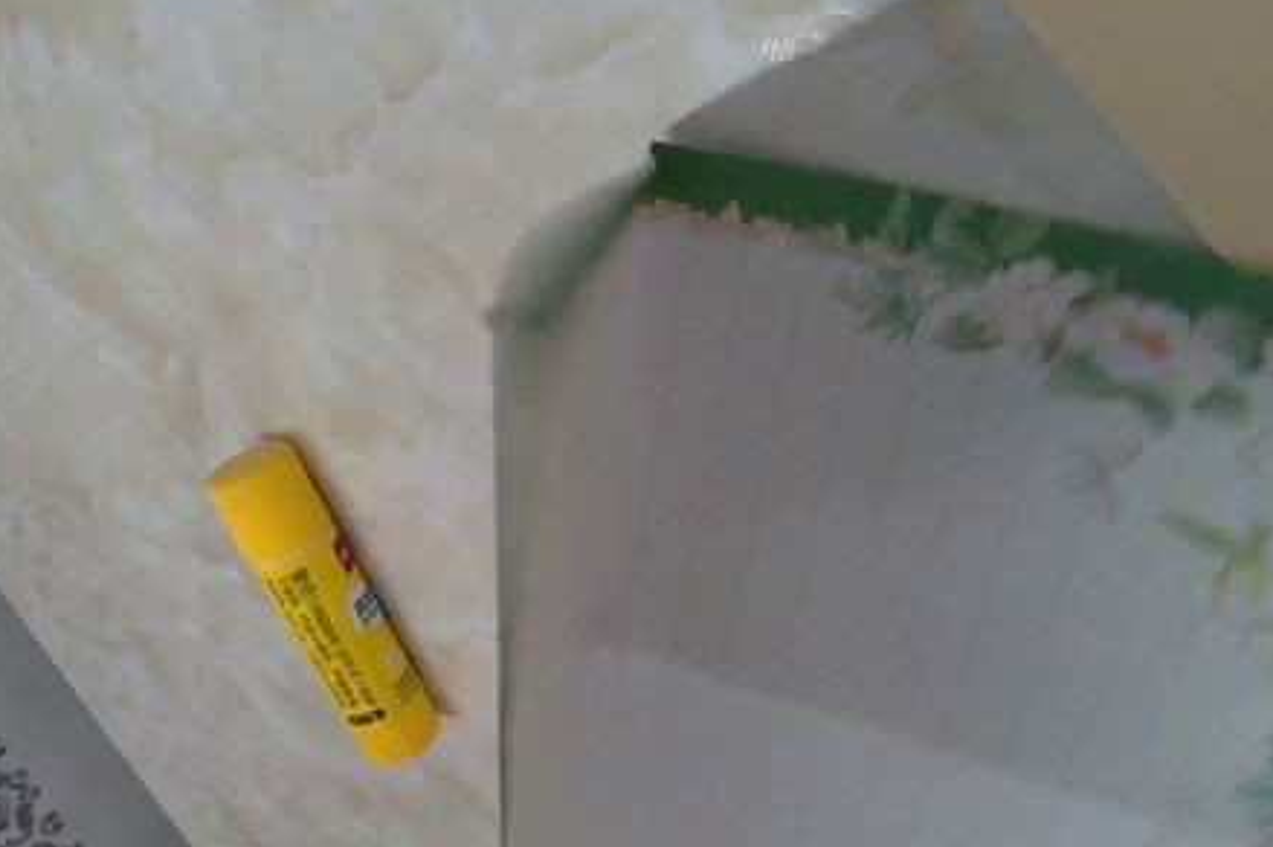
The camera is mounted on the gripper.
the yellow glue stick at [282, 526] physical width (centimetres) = 2.4
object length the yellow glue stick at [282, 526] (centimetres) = 9.8
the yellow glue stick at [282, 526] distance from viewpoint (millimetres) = 297
